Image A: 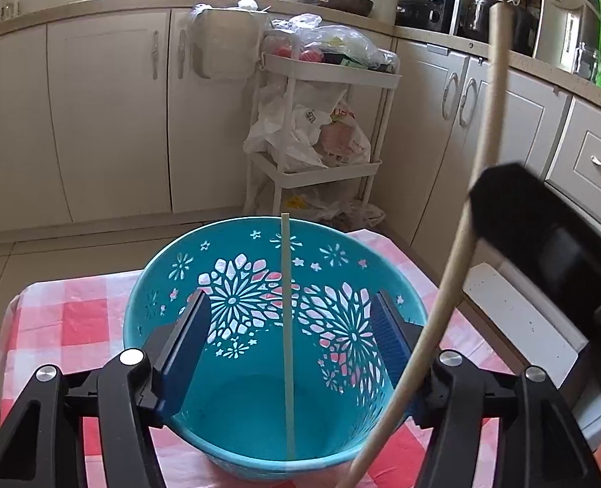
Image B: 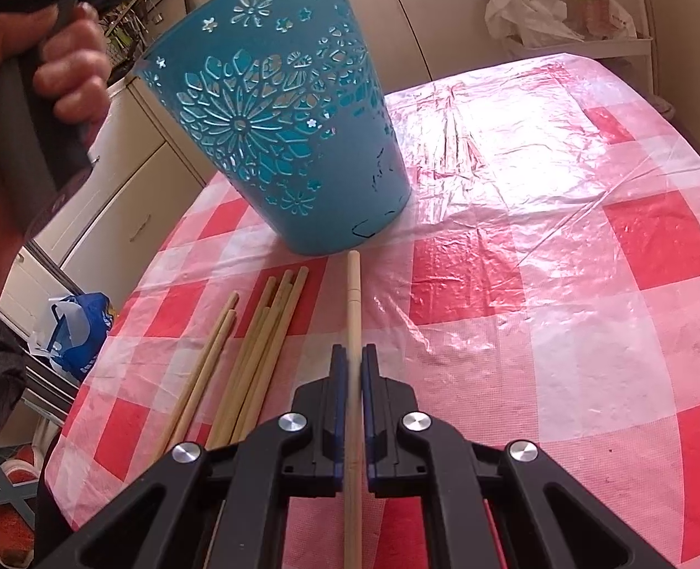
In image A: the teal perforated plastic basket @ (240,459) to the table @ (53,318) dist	300mm.
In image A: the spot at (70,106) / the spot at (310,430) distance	971mm.
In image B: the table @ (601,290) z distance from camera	119mm.
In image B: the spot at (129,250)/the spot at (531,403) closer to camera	The spot at (531,403).
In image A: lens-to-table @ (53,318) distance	249mm.
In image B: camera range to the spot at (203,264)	284mm.
